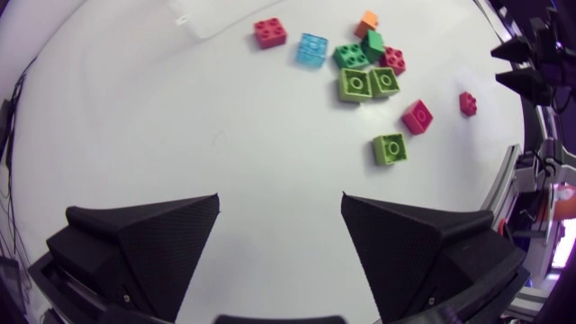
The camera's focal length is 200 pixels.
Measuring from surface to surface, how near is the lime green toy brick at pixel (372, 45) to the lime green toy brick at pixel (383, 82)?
About 1.5 cm
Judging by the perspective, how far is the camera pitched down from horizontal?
About 82 degrees
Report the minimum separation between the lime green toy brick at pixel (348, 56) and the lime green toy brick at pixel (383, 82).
About 0.9 cm
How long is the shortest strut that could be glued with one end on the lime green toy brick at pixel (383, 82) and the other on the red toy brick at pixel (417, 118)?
About 2.4 cm
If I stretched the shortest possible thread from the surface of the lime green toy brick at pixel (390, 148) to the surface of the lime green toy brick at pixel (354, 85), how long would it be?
About 4.2 cm
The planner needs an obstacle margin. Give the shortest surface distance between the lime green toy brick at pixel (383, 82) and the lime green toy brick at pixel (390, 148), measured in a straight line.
About 4.6 cm
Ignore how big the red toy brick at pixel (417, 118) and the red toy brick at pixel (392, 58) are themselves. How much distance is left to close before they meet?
About 4.3 cm
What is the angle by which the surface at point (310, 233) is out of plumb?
About 90 degrees
